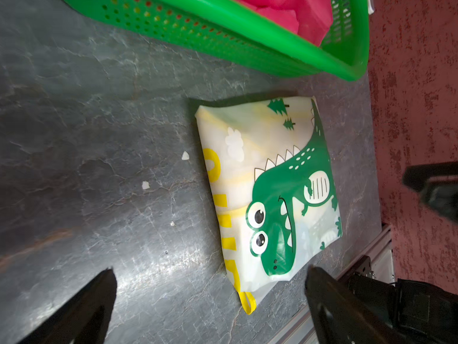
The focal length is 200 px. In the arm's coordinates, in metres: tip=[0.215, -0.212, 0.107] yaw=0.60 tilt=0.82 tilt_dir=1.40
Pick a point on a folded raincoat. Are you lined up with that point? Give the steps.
Folded raincoat: pixel (267, 197)
Going straight down, the gripper lands at: (143, 234)
Error right in the image ≈ 0.124 m
Error up in the image ≈ 0.027 m
Image right, in the arm's axes = (cos(yaw), sin(yaw)) = (cos(0.60), sin(0.60)) = (0.825, 0.565)
Image up, in the arm's axes = (-sin(yaw), cos(yaw)) = (-0.565, 0.825)
Move = error right × image right + error up × image up = 0.124 × (0.825, 0.565) + 0.027 × (-0.565, 0.825) = (0.087, 0.092) m
New position = tip + move = (0.215, -0.212) + (0.087, 0.092) = (0.302, -0.120) m
Distance to move = √(0.087² + 0.092²) = 0.127 m
Lined up (within 0.02 m)? 0.127 ≥ 0.02, so no
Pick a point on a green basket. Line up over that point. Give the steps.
Green basket: pixel (206, 32)
Going straight down, the gripper lands at: (143, 234)
Error right in the image ≈ 0.031 m
Error up in the image ≈ 0.159 m
Image right, in the arm's axes = (cos(yaw), sin(yaw)) = (cos(0.60), sin(0.60)) = (0.825, 0.565)
Image up, in the arm's axes = (-sin(yaw), cos(yaw)) = (-0.565, 0.825)
Move = error right × image right + error up × image up = 0.031 × (0.825, 0.565) + 0.159 × (-0.565, 0.825) = (-0.064, 0.149) m
New position = tip + move = (0.215, -0.212) + (-0.064, 0.149) = (0.151, -0.063) m
Distance to move = √((-0.064)² + 0.149²) = 0.162 m
Lined up to begin with (within 0.02 m)? 0.162 ≥ 0.02, so no
